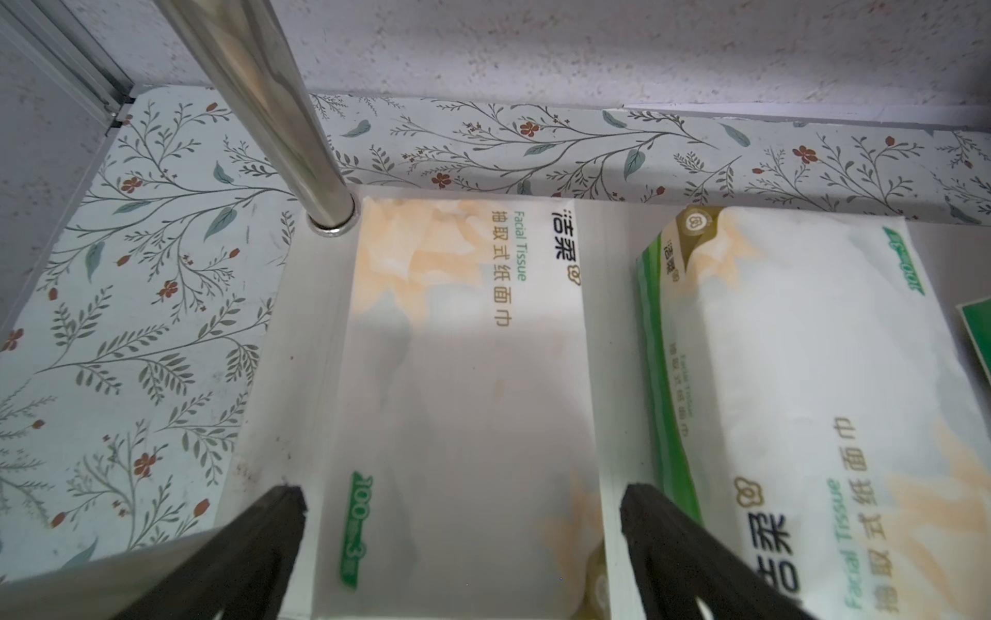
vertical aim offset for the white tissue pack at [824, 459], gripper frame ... up: 0.4 centimeters
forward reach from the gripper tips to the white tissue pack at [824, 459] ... 1.0 centimeters
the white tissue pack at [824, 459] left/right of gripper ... right
